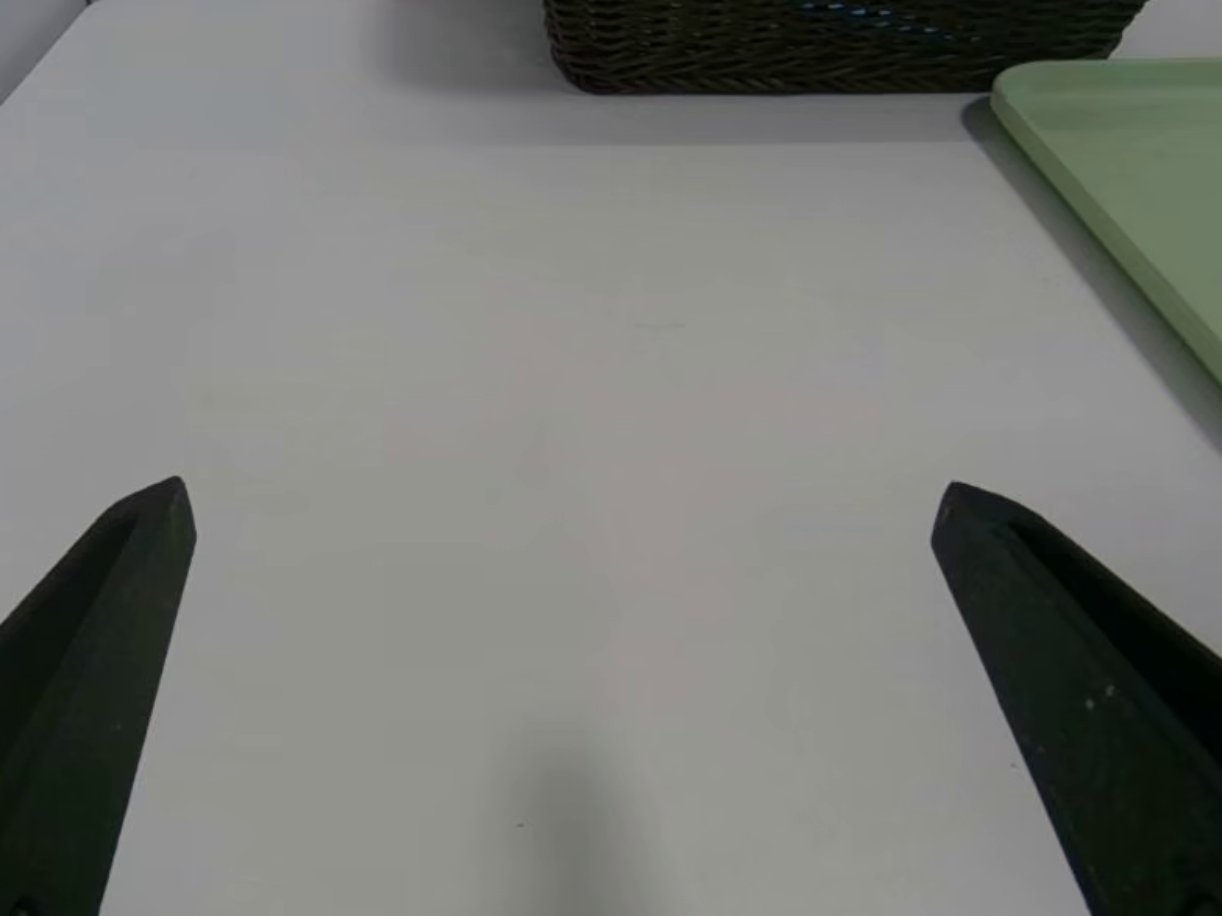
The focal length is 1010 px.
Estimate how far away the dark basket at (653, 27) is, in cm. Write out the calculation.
Physical span ≈ 23.7 cm
Opposite edges: (548, 30), (1122, 30)
Apparent span = 1122 - 548 = 574 px
Distance = focal length × physical span / apparent span = 1010 × 23.7 / 574 = 41.7 cm
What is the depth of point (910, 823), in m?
0.191
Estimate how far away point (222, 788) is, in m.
0.201
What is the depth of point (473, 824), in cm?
19.4
